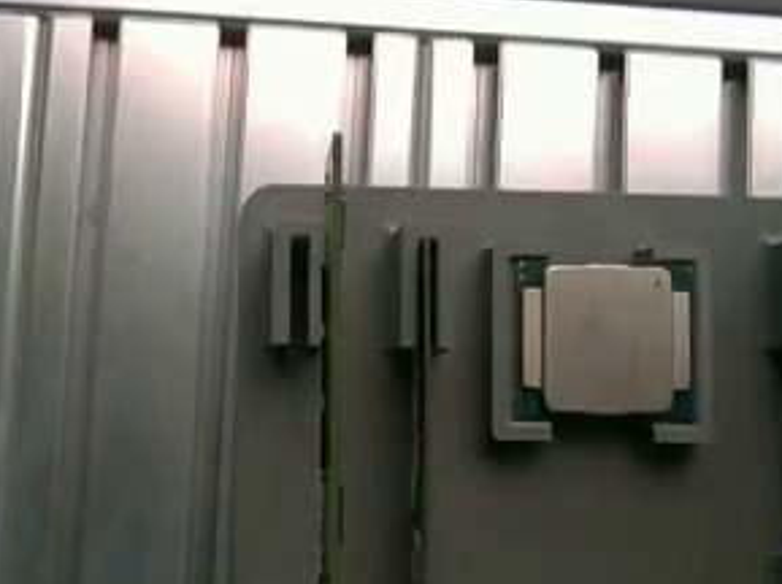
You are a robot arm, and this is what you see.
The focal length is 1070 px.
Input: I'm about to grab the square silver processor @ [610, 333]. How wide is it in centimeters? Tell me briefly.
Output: Close to 3.7 cm.
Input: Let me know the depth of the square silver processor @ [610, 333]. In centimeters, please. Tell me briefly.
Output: 30.6 cm, roughly.
